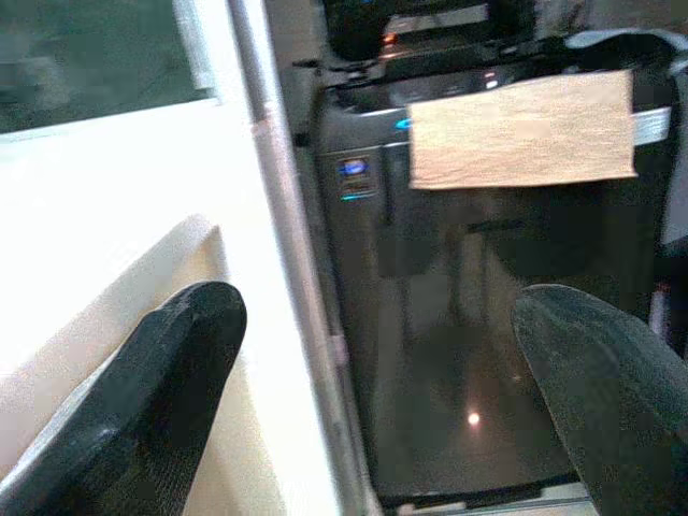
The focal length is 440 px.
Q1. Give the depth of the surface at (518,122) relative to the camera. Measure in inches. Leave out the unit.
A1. 21.4

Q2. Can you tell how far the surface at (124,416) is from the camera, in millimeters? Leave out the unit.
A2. 58

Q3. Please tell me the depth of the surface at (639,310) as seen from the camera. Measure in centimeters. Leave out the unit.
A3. 71.1

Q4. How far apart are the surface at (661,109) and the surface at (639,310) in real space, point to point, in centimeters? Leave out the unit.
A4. 32.9

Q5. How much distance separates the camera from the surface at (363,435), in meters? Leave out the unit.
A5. 0.827

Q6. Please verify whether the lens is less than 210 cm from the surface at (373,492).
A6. yes

